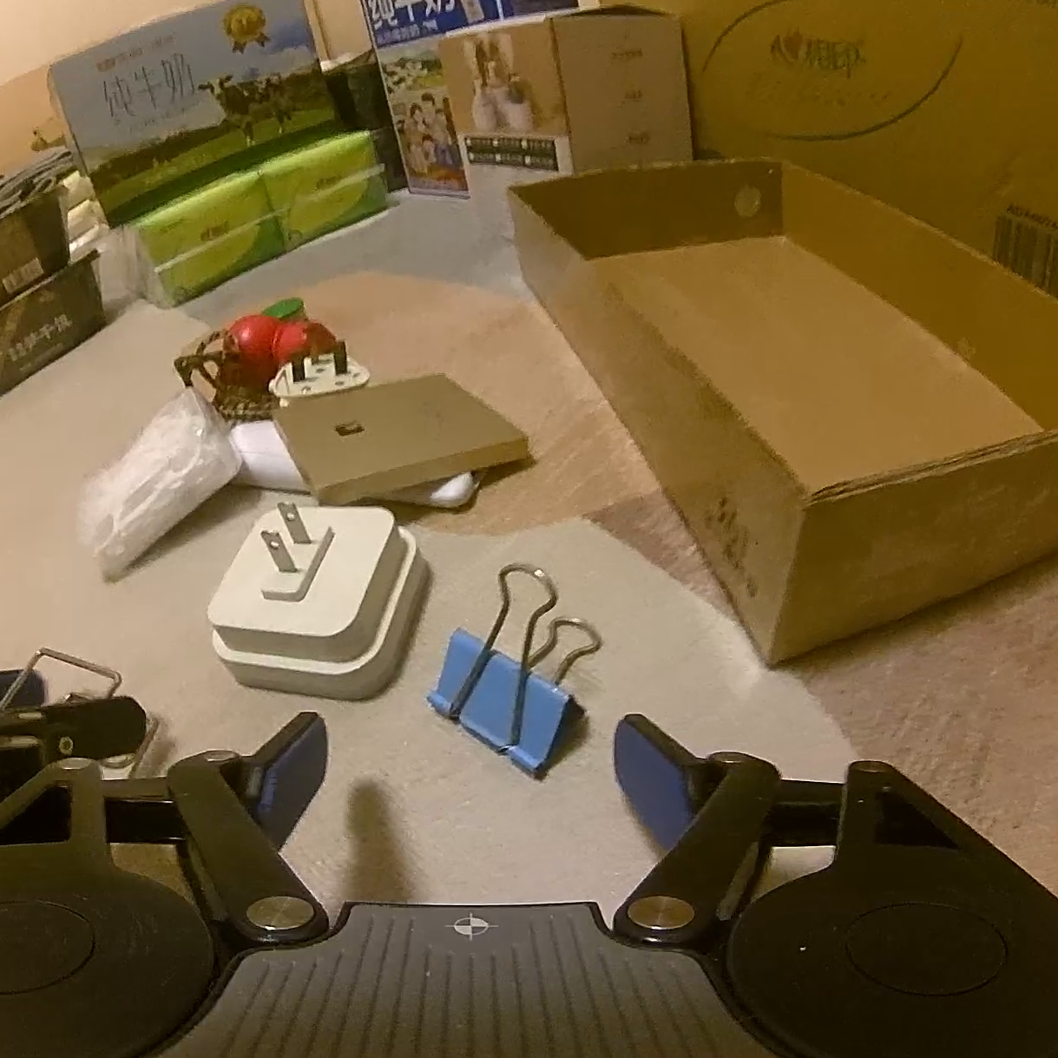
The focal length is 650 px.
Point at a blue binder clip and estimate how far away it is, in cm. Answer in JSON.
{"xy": [493, 696], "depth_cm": 17.9}
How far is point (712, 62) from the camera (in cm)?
34.8
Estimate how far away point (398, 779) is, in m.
0.181
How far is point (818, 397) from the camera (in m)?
0.264
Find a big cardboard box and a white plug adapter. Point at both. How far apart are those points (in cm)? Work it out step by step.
Big cardboard box: at (569, 93), depth ≈ 33.5 cm
White plug adapter: at (314, 606), depth ≈ 19.5 cm
Difference across the image ≈ 34.0 cm
Depth difference = 33.5 - 19.5 = 14.0 cm
Straight-line distance = sqrt(difference across the image^2 + depth difference^2) = sqrt(34.0^2 + 14.0^2) = 36.8 cm
